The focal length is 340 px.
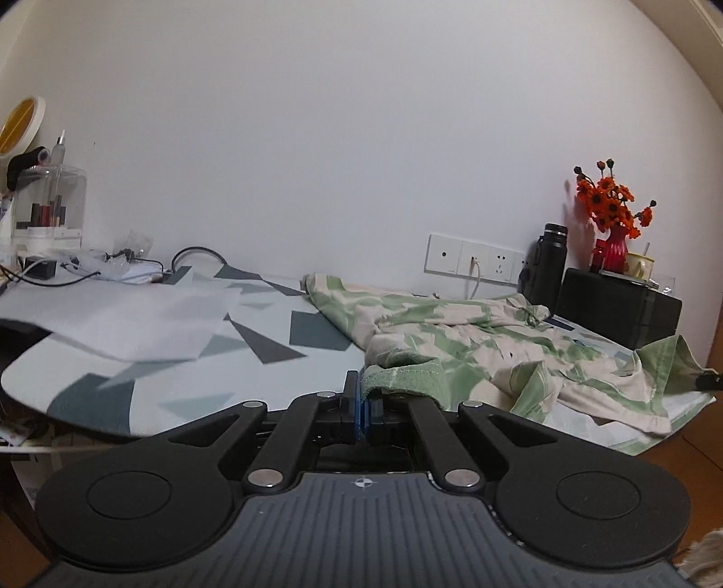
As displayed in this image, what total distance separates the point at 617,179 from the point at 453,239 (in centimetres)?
72.9

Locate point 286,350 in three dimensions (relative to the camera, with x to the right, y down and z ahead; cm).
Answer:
(-8.1, 5.5, 34.8)

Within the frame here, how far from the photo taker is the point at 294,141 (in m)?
0.710

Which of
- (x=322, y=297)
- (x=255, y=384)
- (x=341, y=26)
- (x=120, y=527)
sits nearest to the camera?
(x=120, y=527)

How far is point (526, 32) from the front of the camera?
2.329 feet

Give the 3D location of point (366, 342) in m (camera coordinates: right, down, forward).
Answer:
(0.004, 0.052, 0.394)

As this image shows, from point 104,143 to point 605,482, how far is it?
3.345 feet

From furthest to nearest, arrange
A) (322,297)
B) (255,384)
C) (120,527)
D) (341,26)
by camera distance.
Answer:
(341,26), (322,297), (255,384), (120,527)

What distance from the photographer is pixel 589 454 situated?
2.27 inches

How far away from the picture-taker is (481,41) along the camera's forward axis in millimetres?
704

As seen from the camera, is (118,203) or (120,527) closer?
(120,527)

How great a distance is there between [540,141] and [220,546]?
1.059 m

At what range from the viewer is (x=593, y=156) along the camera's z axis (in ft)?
2.756

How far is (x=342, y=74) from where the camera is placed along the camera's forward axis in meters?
0.685

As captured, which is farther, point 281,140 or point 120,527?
point 281,140

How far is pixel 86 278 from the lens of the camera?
0.439 m

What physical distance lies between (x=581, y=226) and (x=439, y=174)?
52.5 cm

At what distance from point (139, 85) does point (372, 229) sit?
74.6 cm

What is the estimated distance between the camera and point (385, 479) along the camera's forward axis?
0.060 meters

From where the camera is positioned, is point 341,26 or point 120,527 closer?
point 120,527

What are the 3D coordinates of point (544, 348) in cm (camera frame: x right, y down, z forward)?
(28.0, 7.7, 45.8)

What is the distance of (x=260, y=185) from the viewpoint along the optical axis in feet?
2.361

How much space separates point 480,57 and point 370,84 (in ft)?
1.132
